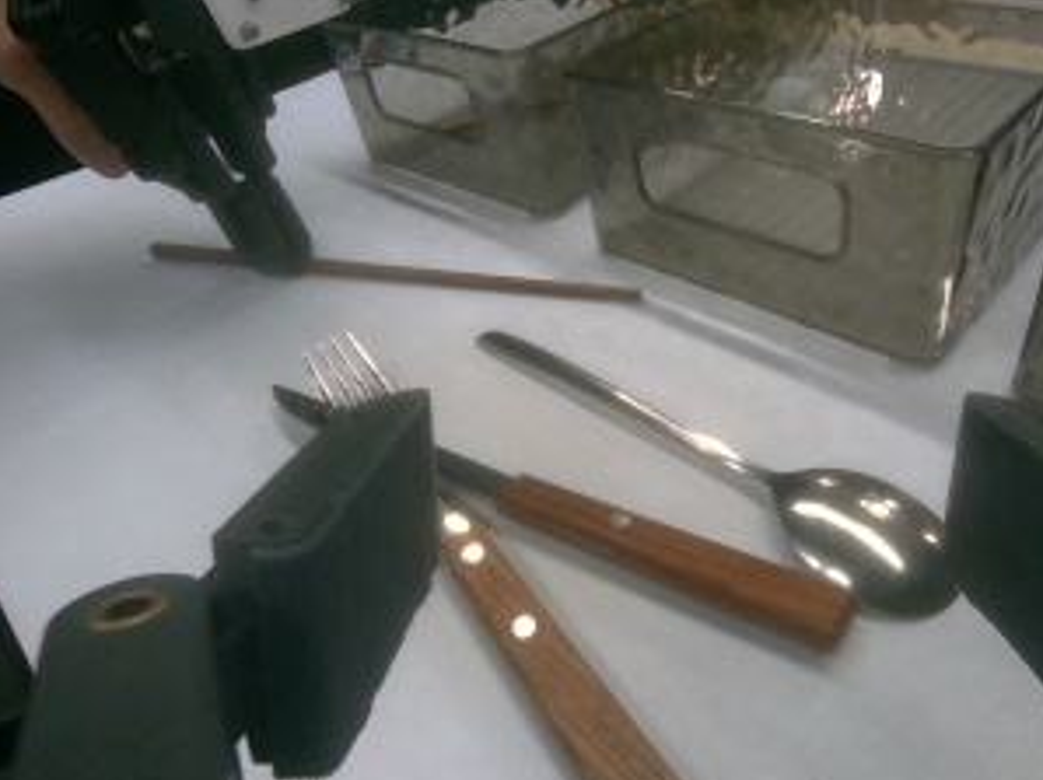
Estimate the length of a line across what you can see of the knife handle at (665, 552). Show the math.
True span ~ 9.7 cm
Edge pixels: (503, 487), (847, 625)
Span in the image = sqrt((847 - 503)**2 + (625 - 487)**2) = 371 px
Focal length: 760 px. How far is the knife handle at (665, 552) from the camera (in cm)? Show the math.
Distance = focal length * true span / span in the image = 760 * 9.7 / 371 = 19.9 cm
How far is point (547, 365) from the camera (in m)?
0.269
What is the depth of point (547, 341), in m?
0.285
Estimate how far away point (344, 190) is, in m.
0.402
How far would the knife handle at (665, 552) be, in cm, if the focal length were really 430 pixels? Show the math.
Distance = focal length * true span / span in the image = 430 * 9.7 / 371 = 11.2 cm
